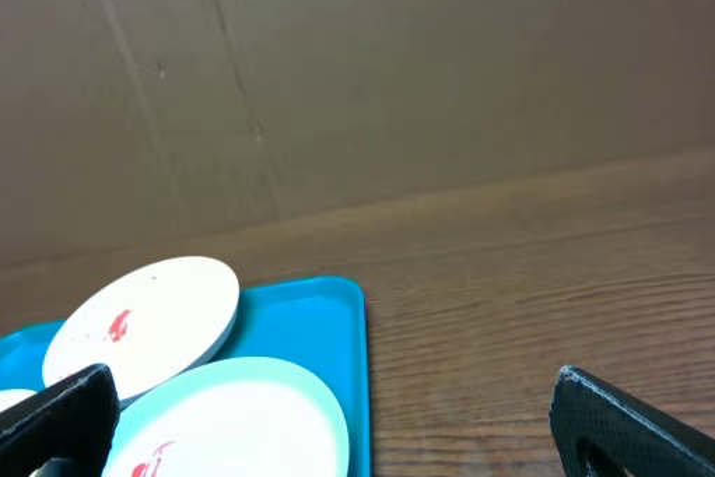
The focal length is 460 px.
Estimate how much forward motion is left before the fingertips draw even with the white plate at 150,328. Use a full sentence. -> Projected onto the approach axis, the distance from the fingertips to the white plate at 150,328 comes to 29cm.
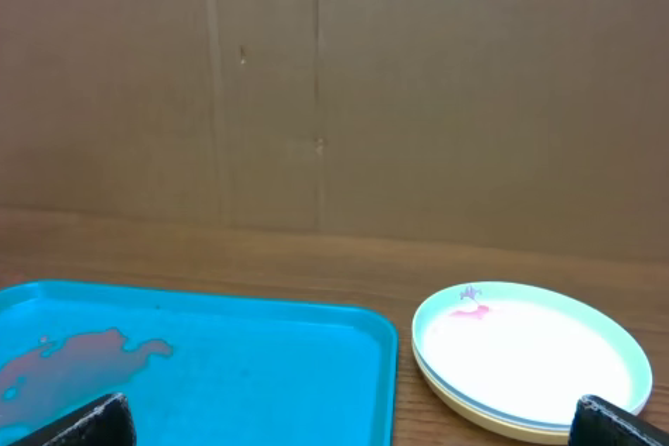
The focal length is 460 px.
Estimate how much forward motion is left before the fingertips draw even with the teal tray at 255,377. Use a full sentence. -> Projected onto the approach axis, the distance from the fingertips to the teal tray at 255,377 comes to 22cm.
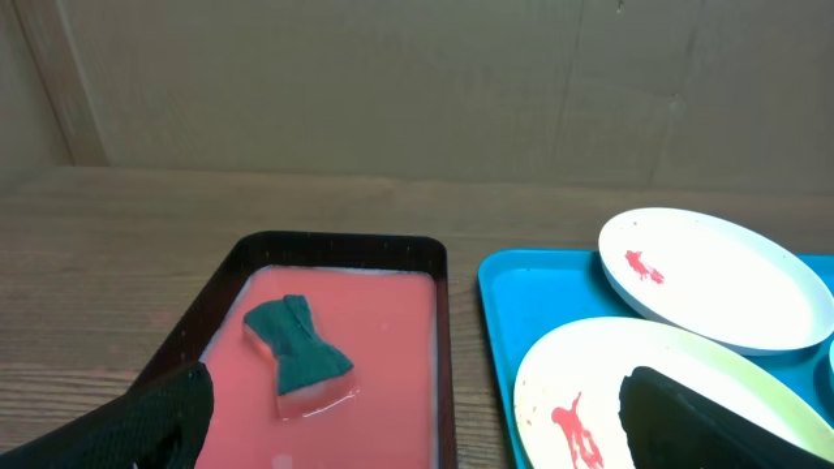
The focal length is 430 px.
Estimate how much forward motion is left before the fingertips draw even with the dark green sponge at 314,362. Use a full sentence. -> Projected onto the approach axis, the distance from the fingertips to the dark green sponge at 314,362 comes to 14cm.
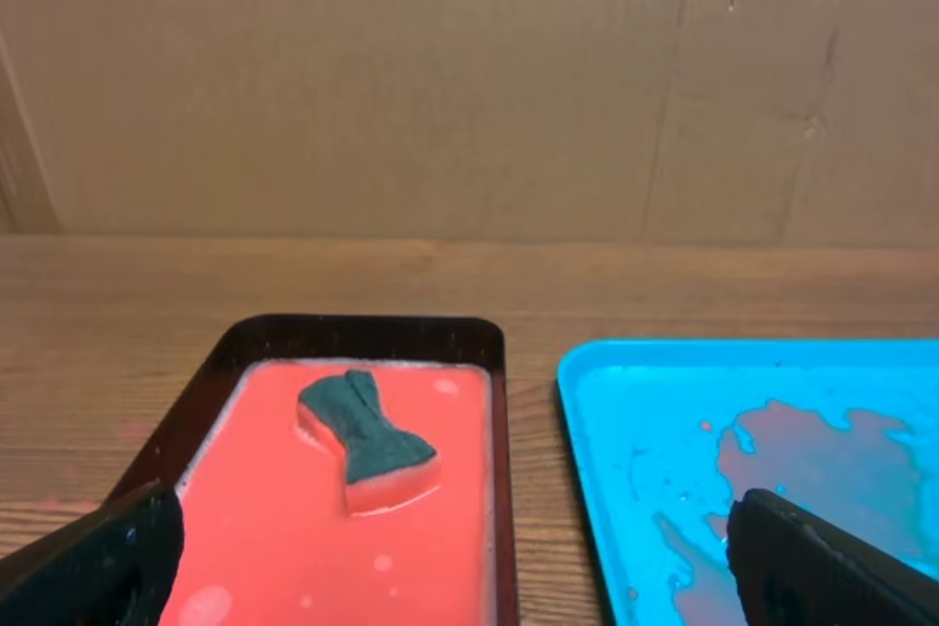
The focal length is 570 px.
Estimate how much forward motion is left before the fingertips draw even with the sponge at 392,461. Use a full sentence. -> Projected onto the approach axis, the distance from the fingertips to the sponge at 392,461 comes to 16cm.
